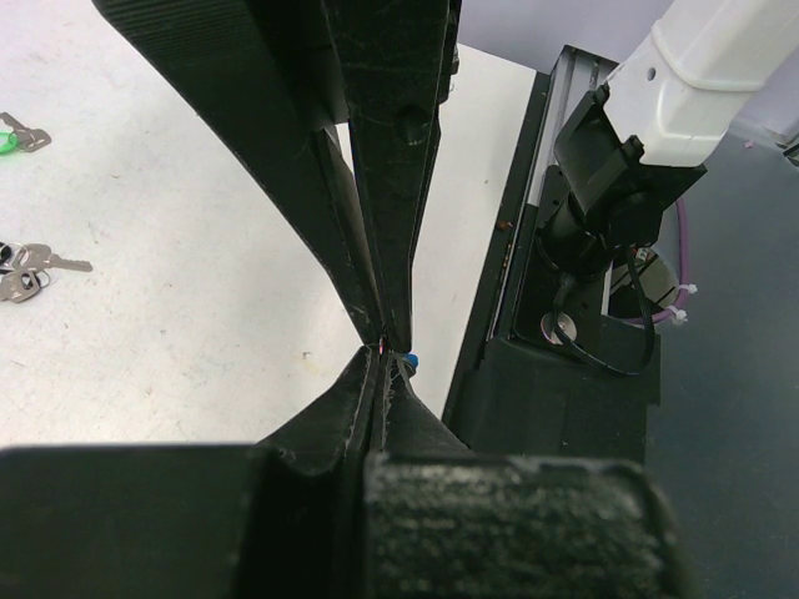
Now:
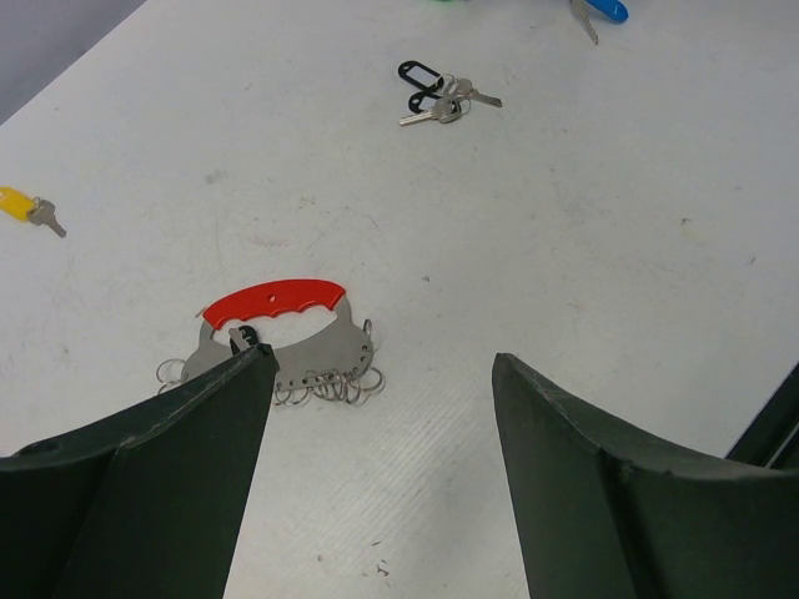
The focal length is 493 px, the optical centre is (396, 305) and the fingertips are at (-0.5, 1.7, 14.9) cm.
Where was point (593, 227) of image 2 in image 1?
[218, 385]
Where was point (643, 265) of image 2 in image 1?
[275, 412]
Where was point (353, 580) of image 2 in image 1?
out of view
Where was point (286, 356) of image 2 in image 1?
out of view
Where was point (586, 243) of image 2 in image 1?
[213, 406]
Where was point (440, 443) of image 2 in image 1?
out of view
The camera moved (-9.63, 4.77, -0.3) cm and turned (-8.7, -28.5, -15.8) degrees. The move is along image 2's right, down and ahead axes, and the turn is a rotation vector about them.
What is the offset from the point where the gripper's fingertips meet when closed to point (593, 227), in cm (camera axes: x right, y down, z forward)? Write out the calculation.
Same point in image 1: (218, 385)
Lens distortion: small
Without the rotation = (218, 385) rotated by (8.7, 28.5, 15.8) degrees = (465, 291)
Disparity in x = 465 − 593 = -128 px
Pixels from centre = 465 − 396 = 69 px
Depth = (focal length × move right − pixels from centre × move ahead) ÷ disparity = (493 × (-9.63) − 69 × (-0.3)) ÷ (-128) = (-4747.59 − (-20.7)) ÷ (-128) = -4726.89 ÷ (-128) = 36.9 cm
Right of the camera = (x − centre x) × depth ÷ focal length = (593 − 396) × 36.9 ÷ 493 = 14.7 cm
Down from the camera = (y − centre y) × depth ÷ focal length = (227 − 305) × 36.9 ÷ 493 = -5.8 cm
Offset = (right, down, depth) − fingertips = (14.7, -5.8, 36.9) − (-0.5, 1.7, 14.9) = (15.2, -7.5, 22.0) cm
Between the fingers? no
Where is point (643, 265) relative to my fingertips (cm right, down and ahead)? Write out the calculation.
Same point in image 1: (275, 412)
Lens distortion: small
Without the rotation = (275, 412) rotated by (8.7, 28.5, 15.8) degrees = (509, 333)
Disparity in x = 509 − 643 = -134 px
Pixels from centre = 509 − 396 = 113 px
Depth = (focal length × move right − pixels from centre × move ahead) ÷ disparity = (493 × (-9.63) − 113 × (-0.3)) ÷ (-134) = (-4747.59 − (-33.9)) ÷ (-134) = -4713.69 ÷ (-134) = 35.2 cm
Right of the camera ≈ 17.8 cm
Down from the camera ≈ -2.9 cm
Offset = (right, down, depth) − fingertips = (17.8, -2.9, 35.2) − (-0.5, 1.7, 14.9) = (18.3, -4.6, 20.3) cm
Between the fingers? no
